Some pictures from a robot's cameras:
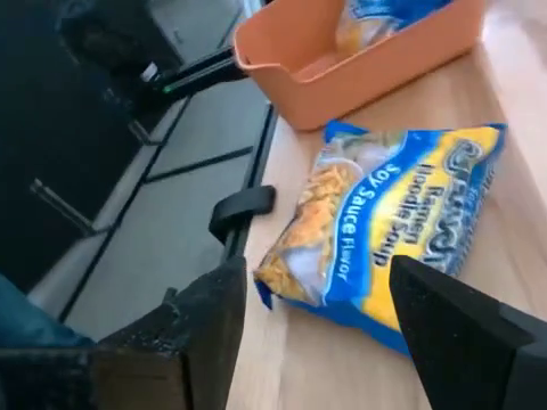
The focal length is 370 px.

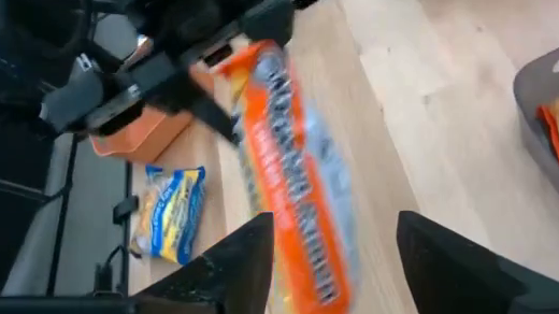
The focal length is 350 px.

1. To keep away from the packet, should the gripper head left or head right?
Right.
